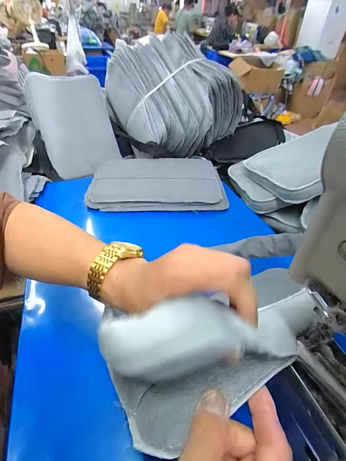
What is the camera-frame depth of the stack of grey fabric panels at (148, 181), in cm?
73.9
